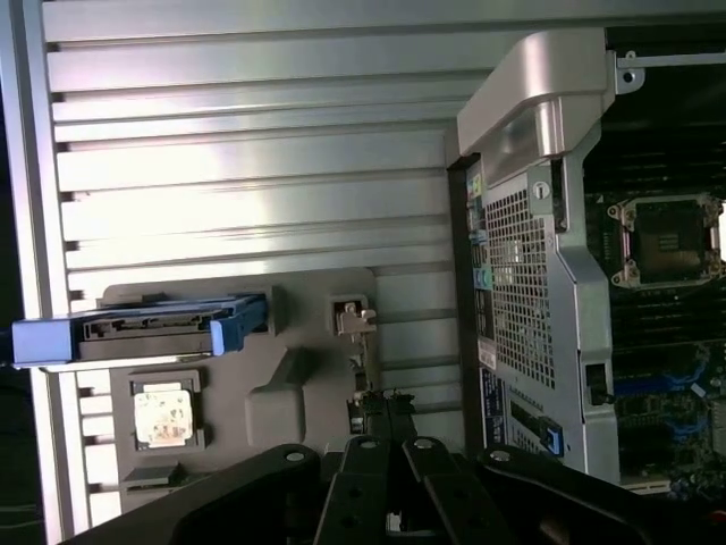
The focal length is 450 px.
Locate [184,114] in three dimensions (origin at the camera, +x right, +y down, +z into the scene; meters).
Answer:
(-0.145, -0.133, 0.361)

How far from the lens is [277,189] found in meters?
0.37

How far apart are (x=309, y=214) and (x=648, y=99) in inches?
10.05

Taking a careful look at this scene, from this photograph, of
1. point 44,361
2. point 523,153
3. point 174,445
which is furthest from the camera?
point 174,445

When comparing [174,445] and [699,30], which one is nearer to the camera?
[699,30]

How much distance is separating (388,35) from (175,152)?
0.20 meters

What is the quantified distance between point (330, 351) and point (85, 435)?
8.40 inches

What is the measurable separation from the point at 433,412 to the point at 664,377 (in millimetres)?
193

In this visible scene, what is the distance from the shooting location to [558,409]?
23.4cm

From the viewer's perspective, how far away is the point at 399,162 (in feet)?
1.22

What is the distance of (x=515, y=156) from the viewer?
262 millimetres

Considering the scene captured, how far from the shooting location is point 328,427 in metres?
0.37

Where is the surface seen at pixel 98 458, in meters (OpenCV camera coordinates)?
(-0.217, 0.148, 0.363)

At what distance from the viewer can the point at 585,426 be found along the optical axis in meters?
0.21

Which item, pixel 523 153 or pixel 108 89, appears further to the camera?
pixel 108 89

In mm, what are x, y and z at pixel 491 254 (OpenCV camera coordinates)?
(92, -16, 317)

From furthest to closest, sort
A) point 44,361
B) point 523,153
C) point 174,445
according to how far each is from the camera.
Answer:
1. point 174,445
2. point 523,153
3. point 44,361

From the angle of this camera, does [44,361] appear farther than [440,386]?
No

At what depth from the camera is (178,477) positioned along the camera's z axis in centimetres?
34.5

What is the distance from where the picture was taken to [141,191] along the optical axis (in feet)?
1.18

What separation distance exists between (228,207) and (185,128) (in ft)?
0.24

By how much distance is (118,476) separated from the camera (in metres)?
0.36

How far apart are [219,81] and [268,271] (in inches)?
6.31
